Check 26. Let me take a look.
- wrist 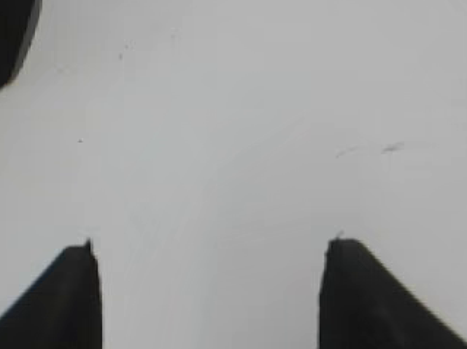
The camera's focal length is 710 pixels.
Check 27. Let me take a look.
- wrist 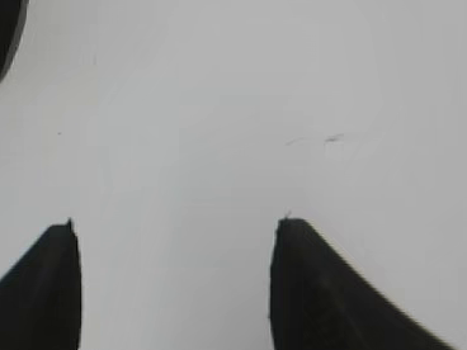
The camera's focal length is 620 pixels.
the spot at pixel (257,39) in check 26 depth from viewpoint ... 16.4 inches
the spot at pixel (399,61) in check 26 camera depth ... 16.0 inches
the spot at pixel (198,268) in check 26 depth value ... 13.4 inches
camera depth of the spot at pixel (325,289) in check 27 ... 3.7 inches
